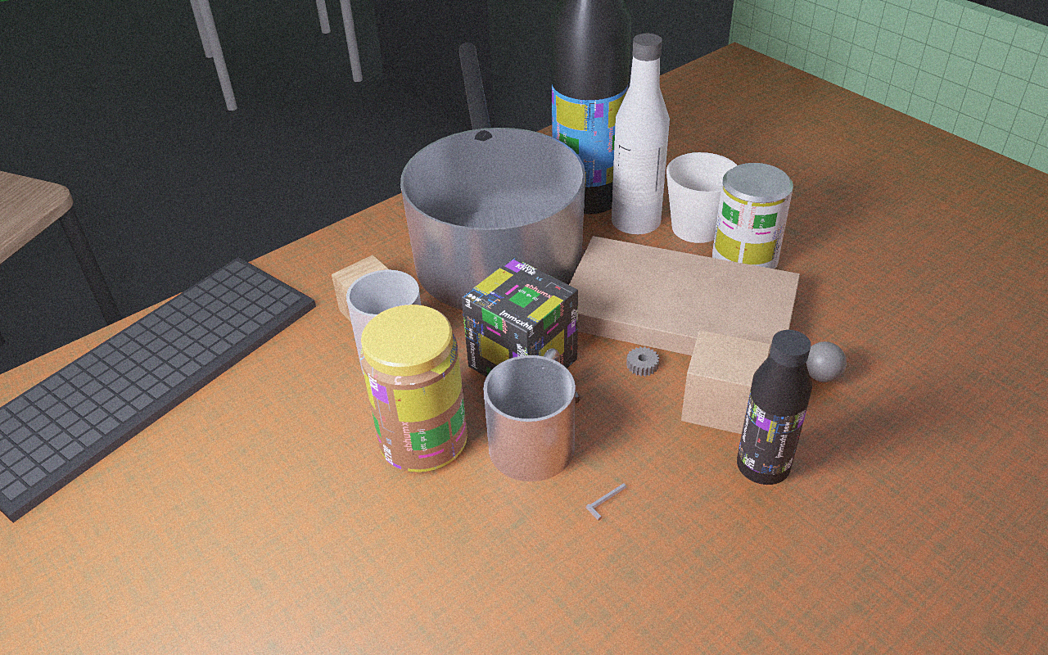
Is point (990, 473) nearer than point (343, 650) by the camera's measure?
No

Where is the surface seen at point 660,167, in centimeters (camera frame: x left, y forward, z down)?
(-15.5, 103.4, -18.2)

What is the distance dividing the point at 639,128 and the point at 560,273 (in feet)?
0.592

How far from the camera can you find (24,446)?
84.6cm

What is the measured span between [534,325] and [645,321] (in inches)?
6.03

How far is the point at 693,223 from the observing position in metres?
1.049

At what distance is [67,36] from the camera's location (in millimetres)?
3050

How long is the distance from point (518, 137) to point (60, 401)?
561 millimetres

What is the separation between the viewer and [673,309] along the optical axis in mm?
946

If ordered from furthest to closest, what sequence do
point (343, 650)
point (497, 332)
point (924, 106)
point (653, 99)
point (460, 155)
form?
1. point (924, 106)
2. point (460, 155)
3. point (653, 99)
4. point (497, 332)
5. point (343, 650)

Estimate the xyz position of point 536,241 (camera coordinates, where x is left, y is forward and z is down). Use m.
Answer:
(-0.013, 0.934, -0.088)

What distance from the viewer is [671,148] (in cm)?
122.6

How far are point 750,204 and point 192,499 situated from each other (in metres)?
0.619

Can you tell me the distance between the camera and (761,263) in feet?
3.282

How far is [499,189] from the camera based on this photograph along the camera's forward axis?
43.62 inches

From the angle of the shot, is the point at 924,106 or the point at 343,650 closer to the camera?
the point at 343,650

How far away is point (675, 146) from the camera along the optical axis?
122.9 centimetres
